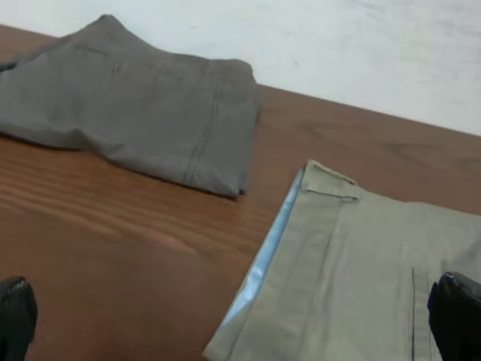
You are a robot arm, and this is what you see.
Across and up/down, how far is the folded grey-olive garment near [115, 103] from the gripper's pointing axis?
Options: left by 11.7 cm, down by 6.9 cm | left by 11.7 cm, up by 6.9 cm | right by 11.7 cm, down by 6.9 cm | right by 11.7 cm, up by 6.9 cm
left by 11.7 cm, down by 6.9 cm
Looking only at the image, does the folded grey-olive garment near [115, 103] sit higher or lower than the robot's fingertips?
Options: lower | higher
higher
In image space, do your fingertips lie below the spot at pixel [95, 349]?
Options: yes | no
no
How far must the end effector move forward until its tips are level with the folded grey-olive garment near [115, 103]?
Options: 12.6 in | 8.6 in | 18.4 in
12.6 in
